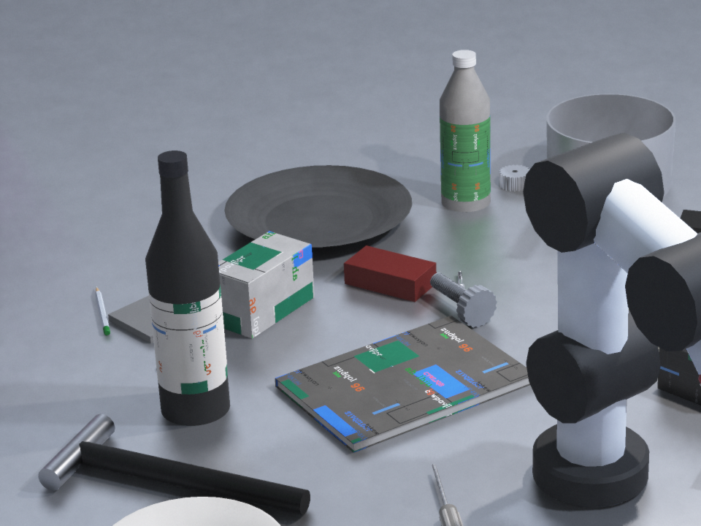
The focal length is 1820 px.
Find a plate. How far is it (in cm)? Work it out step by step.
Pixel: (319, 204)
Endpoints: (225, 211), (411, 200)
Size in pixels = √((411 − 225)² + (211 − 200)²) = 186 px
True size ≈ 24.3 cm
Depth = focal length × true size / size in pixels = 1820 × 24.3 / 186 = 237.8 cm
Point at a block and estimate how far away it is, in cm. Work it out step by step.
Pixel: (389, 273)
Endpoints: (345, 262), (429, 283)
Size in pixels = √((429 − 345)² + (283 − 262)²) = 87 px
True size ≈ 10.7 cm
Depth = focal length × true size / size in pixels = 1820 × 10.7 / 87 = 223.8 cm
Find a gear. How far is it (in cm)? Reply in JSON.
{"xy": [512, 177], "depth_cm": 244.5}
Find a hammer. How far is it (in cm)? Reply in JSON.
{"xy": [163, 471], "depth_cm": 185.6}
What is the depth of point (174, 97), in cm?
279.5
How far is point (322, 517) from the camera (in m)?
1.809
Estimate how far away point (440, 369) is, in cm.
202.8
